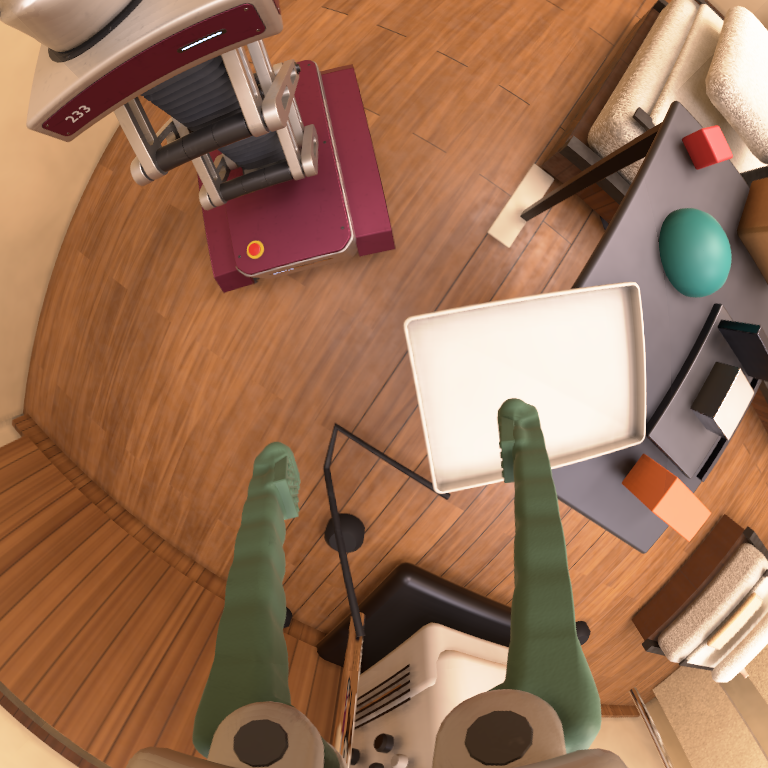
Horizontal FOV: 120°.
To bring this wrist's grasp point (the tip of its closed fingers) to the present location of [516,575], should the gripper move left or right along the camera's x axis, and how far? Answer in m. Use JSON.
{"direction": "right", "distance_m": 0.025}

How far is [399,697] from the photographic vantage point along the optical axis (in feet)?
2.883

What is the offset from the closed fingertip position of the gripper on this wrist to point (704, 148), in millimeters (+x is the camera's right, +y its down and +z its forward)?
(416, -339, 104)

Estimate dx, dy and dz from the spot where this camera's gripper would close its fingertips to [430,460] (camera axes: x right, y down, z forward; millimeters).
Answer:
(45, 54, 219)

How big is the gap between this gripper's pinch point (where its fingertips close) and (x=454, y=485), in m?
0.261

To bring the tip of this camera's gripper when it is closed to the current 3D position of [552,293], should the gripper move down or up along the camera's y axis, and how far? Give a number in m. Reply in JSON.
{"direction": "up", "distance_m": 0.123}

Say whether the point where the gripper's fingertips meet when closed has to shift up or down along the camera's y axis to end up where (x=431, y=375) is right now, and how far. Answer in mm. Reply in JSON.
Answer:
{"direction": "up", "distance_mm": 38}

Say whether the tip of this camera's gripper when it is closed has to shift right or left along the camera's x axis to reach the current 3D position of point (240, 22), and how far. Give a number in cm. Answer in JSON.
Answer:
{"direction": "left", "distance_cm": 13.6}

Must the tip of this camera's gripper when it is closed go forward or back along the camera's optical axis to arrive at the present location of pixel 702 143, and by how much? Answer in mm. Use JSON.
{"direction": "forward", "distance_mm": 102}

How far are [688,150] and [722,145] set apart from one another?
0.055m

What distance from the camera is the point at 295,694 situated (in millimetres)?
1076

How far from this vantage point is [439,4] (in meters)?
0.855

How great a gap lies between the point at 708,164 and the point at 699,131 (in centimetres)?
4.7

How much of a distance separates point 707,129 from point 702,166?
0.184 feet

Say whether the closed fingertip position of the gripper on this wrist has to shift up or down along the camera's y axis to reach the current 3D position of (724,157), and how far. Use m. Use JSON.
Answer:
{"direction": "up", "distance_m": 0.328}

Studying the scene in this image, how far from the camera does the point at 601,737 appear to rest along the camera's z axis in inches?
54.92

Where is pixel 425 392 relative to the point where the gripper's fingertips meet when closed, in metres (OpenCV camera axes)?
(0.039, -0.020, 0.224)

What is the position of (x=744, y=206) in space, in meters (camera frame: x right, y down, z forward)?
(0.553, -0.272, 0.315)

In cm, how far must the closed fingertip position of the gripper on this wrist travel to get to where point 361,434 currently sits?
108.3

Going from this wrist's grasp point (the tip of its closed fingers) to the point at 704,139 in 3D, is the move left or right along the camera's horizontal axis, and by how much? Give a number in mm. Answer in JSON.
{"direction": "right", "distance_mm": 411}
